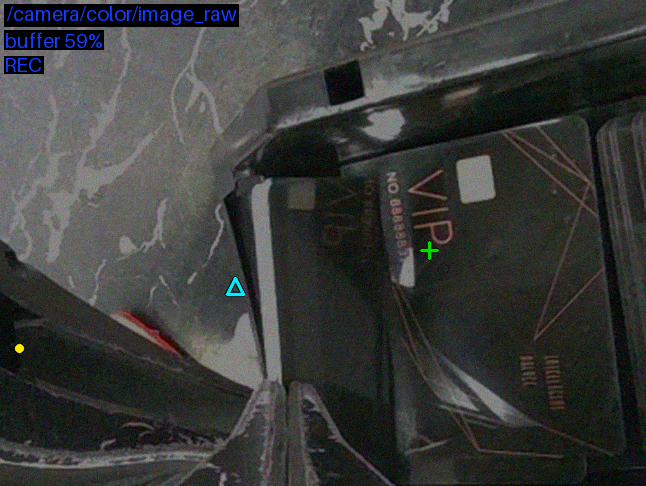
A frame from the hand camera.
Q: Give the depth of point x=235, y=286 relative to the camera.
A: 22.7 cm
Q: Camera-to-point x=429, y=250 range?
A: 18.5 cm
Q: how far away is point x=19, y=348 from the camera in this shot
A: 14.3 cm
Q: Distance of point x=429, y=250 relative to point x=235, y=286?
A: 7.2 cm
